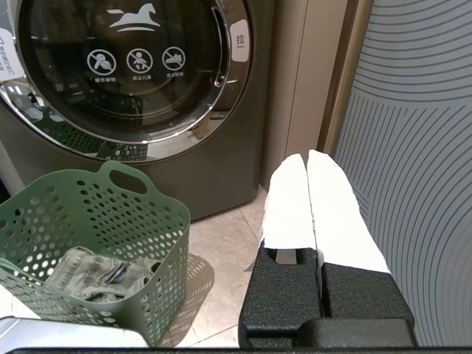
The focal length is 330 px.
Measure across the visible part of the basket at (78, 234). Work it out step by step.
Real size ≈ 45.7 cm
Edge pixels: (21, 191), (178, 311)
Size in the image = √((178 - 21)² + (311 - 191)²) = 198 px
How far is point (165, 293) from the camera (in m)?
0.72
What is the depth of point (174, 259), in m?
0.70
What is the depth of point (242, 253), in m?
1.03
